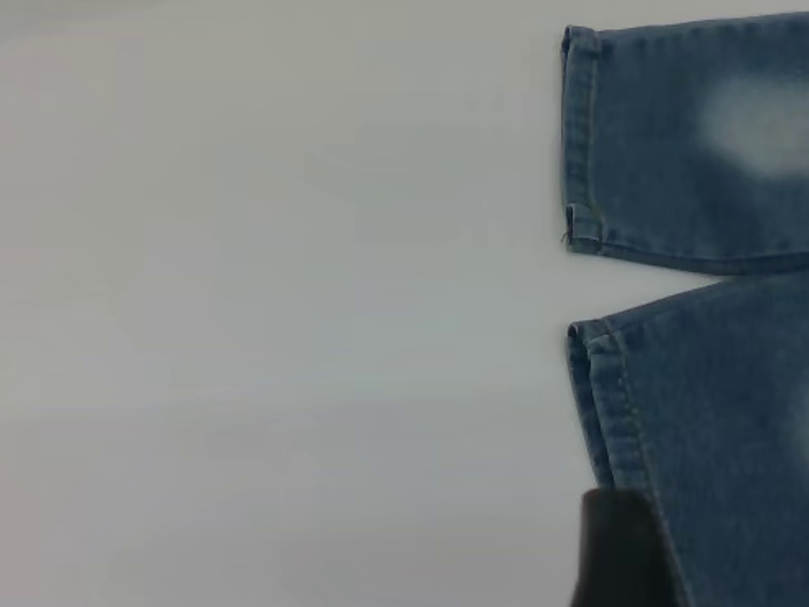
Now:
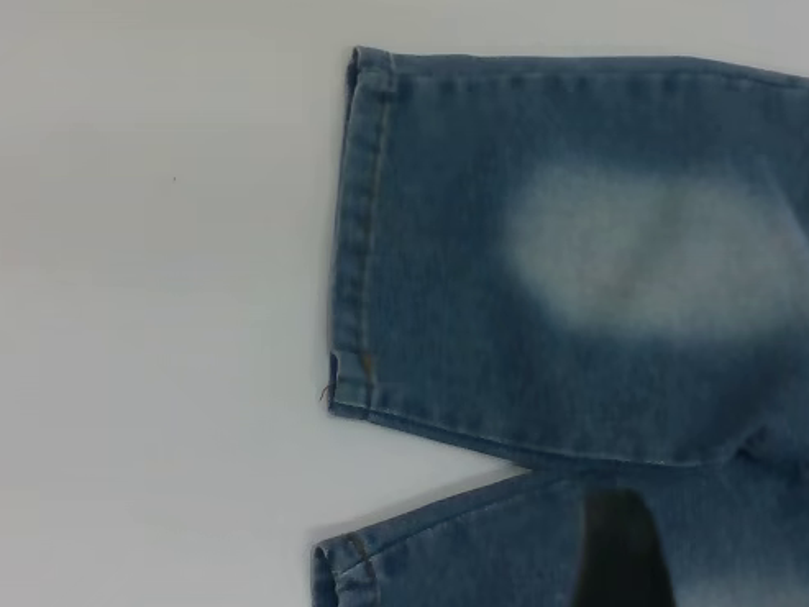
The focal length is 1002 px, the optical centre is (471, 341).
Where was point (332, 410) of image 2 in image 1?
[570, 247]
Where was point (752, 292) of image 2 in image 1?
out of view
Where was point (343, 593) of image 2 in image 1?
[594, 356]
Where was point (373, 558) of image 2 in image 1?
[615, 333]
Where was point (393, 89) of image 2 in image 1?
[598, 49]
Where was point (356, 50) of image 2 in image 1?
[568, 28]
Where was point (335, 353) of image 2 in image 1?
[570, 205]
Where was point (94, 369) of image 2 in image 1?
[393, 230]
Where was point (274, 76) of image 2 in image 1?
[507, 54]
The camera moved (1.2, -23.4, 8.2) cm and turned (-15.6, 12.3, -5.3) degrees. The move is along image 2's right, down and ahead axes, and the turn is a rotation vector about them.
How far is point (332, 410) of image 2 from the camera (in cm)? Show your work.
In image 1: (570, 247)
Lens distortion: small
Corrected for the turn = (570, 247) rotated by (15.6, -12.3, 5.3) degrees = (375, -44)
Disparity in y = -44 - 410 = -454 px
Pixels from centre = -44 - 341 = -385 px
Depth = (focal length * move down - pixels from centre * move ahead) / disparity = (1002 * (-23.4) - (-385) * 8.2) / (-454) = (-23446.8 - (-3157)) / (-454) = -20289.8 / (-454) = 44.7 cm
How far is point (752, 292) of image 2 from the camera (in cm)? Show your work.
In image 1: out of view, so can't triangulate
Estimated depth ~ 51.2 cm
